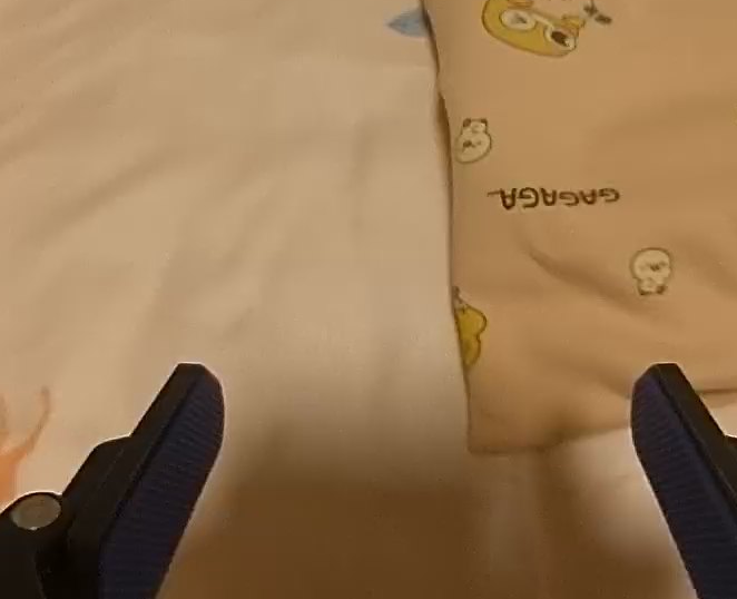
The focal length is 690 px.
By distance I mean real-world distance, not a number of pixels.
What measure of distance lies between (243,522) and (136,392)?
0.052 m

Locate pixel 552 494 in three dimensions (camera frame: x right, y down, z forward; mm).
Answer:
(48, 54, 175)

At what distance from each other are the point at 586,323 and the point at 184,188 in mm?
139

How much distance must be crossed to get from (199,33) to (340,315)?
0.139m

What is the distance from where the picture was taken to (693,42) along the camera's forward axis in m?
0.206

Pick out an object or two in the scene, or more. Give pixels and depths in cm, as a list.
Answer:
- pink animal-print bedspread [101, 123]: 24.6 cm

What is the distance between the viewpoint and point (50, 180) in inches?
9.30

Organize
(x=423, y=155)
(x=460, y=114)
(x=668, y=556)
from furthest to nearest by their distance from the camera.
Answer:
(x=423, y=155)
(x=460, y=114)
(x=668, y=556)

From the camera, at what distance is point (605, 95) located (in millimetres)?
197

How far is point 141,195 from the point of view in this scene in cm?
23.0

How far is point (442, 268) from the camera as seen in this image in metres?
0.206

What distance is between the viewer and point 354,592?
0.560ft

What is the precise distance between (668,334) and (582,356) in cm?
2.4

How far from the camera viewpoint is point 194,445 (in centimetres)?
10.4

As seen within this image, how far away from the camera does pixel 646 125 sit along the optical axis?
0.189 meters

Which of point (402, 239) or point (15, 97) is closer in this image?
point (402, 239)

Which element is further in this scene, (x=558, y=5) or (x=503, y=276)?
(x=558, y=5)

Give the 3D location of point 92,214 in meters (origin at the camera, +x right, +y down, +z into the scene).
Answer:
(-0.098, -0.027, 0.229)
